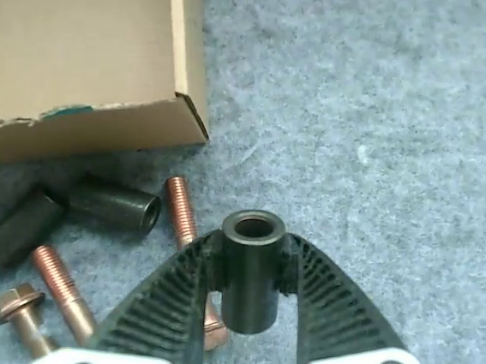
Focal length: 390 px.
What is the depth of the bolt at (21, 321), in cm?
16.3
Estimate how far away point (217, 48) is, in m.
0.20
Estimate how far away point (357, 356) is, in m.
0.07
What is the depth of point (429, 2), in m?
0.20
